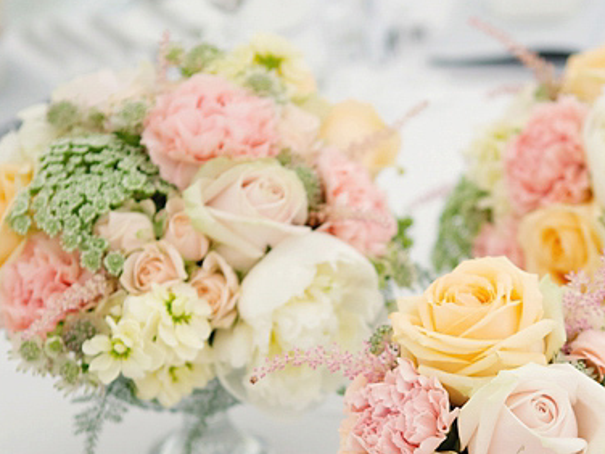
1. Length of the pink carnation at (208, 126)? Report lengths in m. Answer in JSON.
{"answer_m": 0.065}
2. distance from camera to the pink carnation at (208, 126)? Report lengths in m. Answer in JSON.
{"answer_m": 0.919}
